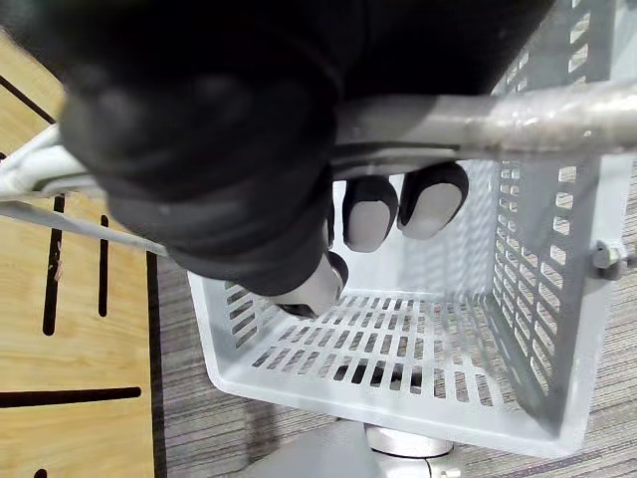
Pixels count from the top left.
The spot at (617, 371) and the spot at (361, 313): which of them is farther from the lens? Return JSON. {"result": "spot at (617, 371)"}
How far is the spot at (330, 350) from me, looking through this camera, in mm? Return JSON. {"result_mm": 288}
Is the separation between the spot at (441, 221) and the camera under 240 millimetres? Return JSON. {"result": true}
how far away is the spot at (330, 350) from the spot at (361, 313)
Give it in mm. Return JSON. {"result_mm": 75}
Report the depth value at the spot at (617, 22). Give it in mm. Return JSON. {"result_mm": 114}
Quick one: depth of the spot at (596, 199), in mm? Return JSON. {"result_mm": 135}
